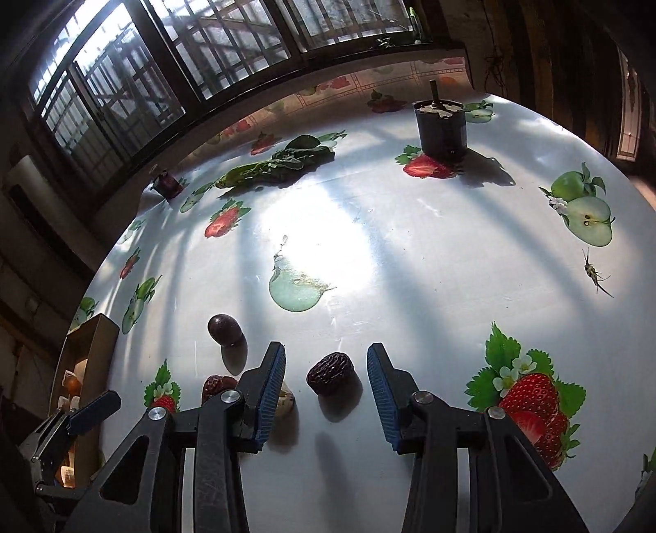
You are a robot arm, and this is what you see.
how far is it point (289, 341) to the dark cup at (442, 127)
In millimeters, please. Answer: Roughly 253 mm.
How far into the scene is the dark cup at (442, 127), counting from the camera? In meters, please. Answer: Roughly 0.205 m.
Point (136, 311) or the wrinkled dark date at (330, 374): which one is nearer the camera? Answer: The wrinkled dark date at (330, 374) sits closer.
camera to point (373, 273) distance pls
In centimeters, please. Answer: It's roughly 17.8 cm from the lens.
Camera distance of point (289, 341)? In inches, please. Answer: Point (289, 341) sits about 6.6 in away.
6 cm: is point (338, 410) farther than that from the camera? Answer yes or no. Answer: yes
